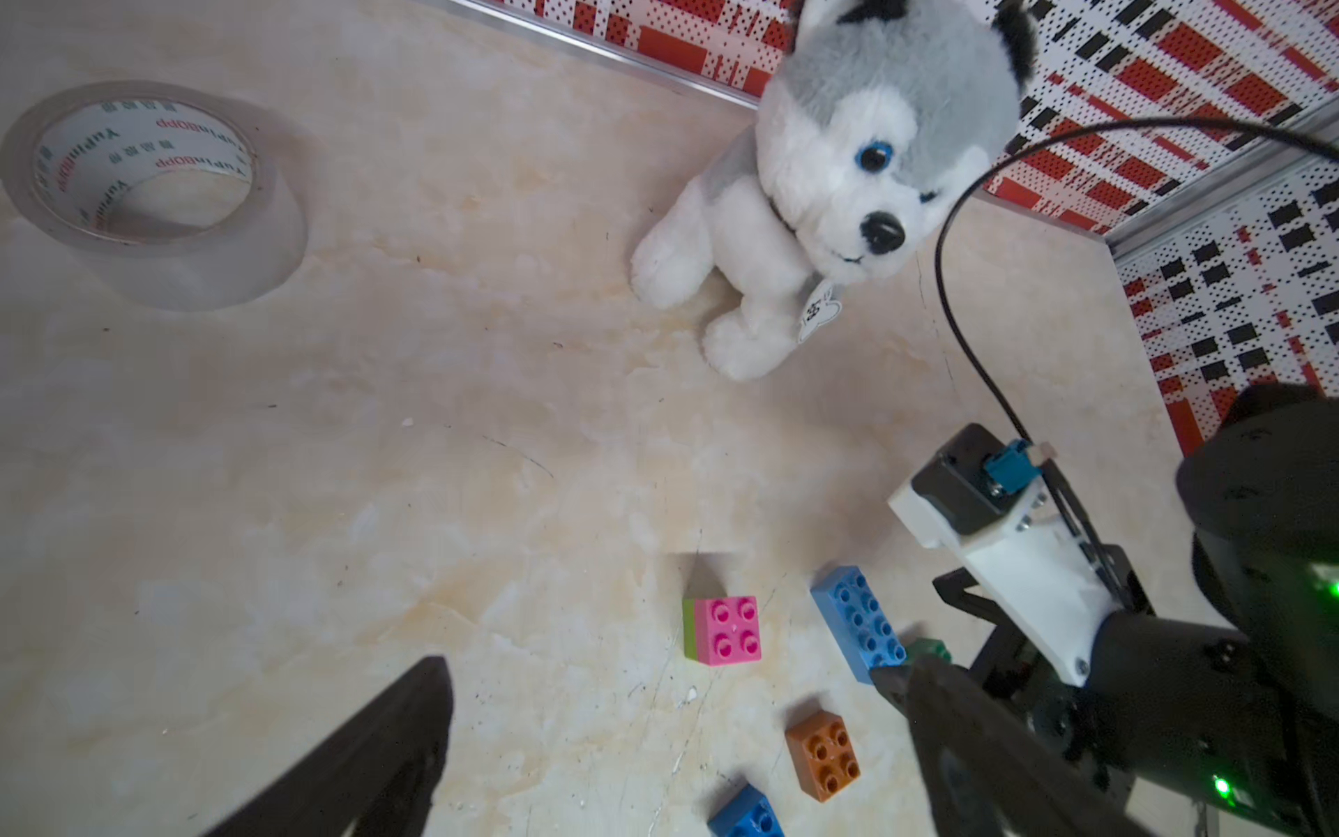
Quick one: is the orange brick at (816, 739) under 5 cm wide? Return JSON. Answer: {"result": true}
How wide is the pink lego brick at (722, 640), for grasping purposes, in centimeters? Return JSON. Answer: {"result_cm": 4.3}
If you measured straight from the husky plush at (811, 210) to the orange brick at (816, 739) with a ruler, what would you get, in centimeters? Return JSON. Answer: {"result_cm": 27.6}
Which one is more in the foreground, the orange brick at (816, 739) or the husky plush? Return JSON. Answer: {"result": "husky plush"}
